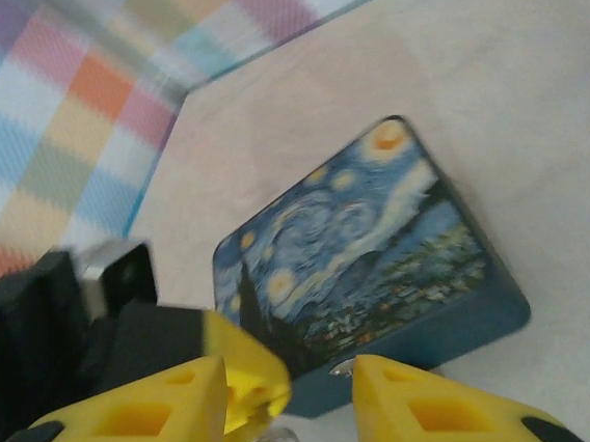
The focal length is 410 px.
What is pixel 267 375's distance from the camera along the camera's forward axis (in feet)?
0.473

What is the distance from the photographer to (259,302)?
0.259 meters

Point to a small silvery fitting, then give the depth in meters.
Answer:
[344, 367], 0.212 meters

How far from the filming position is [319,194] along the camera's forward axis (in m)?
0.266

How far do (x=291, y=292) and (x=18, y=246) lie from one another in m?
0.524

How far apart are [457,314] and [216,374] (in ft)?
0.462

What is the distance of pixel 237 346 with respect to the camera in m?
0.147

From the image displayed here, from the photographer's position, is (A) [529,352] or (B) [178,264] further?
(B) [178,264]

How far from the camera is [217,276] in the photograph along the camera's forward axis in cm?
30.1

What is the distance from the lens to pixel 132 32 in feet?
2.179

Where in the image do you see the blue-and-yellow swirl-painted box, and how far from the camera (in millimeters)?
(359, 254), 224 millimeters

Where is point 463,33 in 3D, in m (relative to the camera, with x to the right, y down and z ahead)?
(0.143, -0.159, 0.348)

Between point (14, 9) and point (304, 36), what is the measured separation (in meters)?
0.444

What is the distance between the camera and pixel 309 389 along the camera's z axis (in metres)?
0.231

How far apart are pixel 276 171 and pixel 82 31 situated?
0.469 meters

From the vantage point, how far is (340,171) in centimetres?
26.3

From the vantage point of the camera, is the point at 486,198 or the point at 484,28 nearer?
the point at 486,198

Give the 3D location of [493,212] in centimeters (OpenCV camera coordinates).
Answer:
(12.7, -0.6, 26.5)

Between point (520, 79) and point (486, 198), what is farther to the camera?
point (520, 79)
